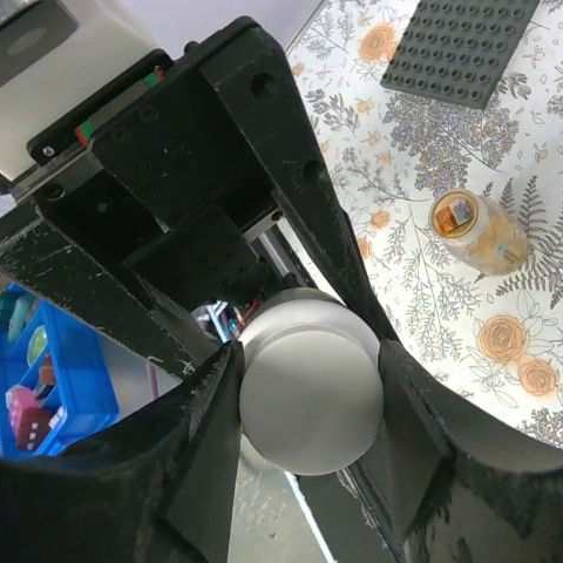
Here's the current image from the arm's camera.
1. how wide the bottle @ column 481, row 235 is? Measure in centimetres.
I'd estimate 4.8 centimetres.
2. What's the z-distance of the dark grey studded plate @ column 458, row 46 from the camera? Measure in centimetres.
49.2 centimetres.
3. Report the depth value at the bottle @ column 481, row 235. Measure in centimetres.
35.8 centimetres or so.
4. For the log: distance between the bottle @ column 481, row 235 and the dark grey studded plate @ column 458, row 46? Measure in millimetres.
They're about 240 millimetres apart.
